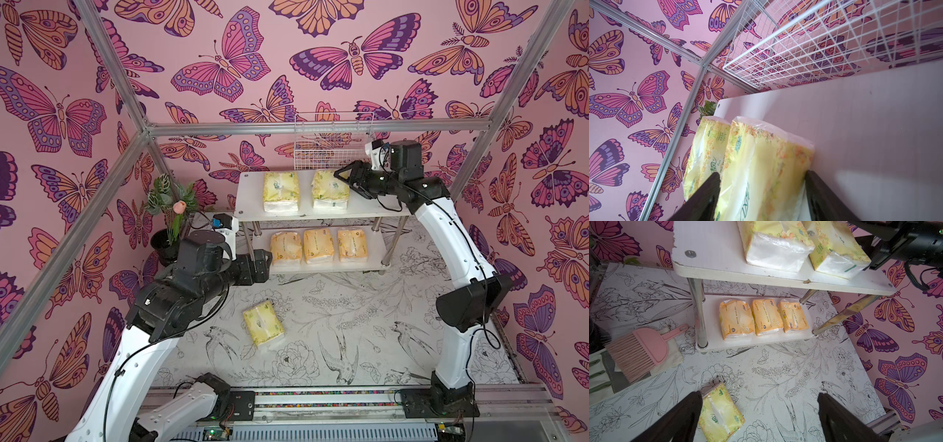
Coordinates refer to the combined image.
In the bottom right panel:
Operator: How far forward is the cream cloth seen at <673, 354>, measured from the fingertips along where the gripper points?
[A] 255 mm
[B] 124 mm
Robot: A
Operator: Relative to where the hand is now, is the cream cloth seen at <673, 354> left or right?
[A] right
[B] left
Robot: B
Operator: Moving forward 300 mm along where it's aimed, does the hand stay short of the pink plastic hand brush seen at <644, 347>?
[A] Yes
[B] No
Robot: B
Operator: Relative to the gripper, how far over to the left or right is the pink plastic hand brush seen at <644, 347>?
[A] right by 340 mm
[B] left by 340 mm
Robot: B
